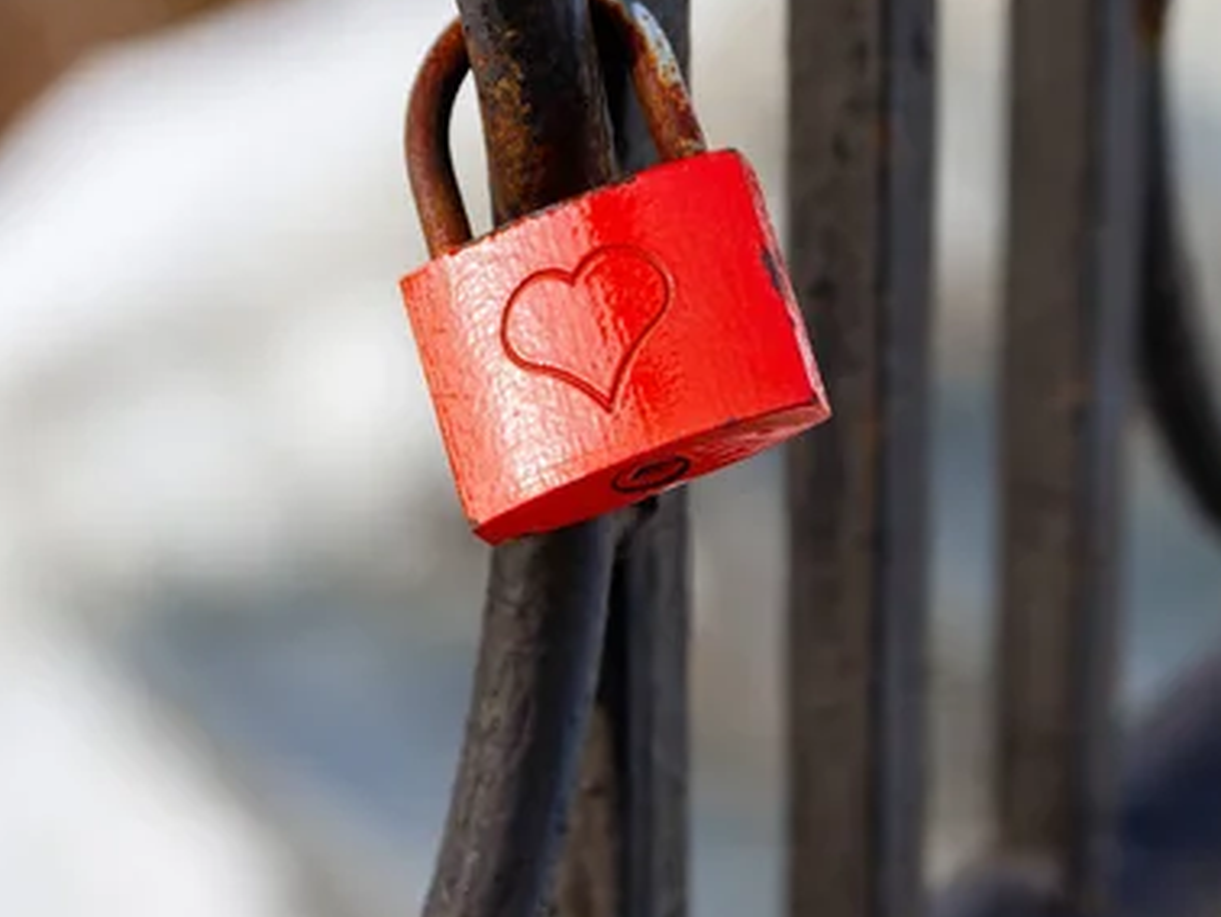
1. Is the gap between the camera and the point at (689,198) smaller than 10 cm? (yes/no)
No
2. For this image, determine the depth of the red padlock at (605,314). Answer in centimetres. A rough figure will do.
33 cm
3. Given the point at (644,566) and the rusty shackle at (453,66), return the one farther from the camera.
The point at (644,566)
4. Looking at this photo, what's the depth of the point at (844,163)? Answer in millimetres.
454 mm
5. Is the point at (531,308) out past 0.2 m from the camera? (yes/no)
Yes
